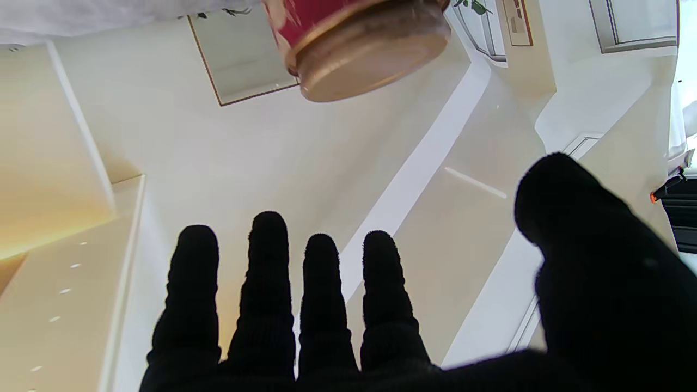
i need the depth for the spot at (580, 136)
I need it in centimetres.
70 cm

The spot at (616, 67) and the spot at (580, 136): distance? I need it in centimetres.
18 cm

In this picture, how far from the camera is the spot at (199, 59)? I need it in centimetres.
41 cm

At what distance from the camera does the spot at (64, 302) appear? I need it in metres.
0.36 m

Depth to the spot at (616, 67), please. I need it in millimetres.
690 mm

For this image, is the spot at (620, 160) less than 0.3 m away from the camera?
no

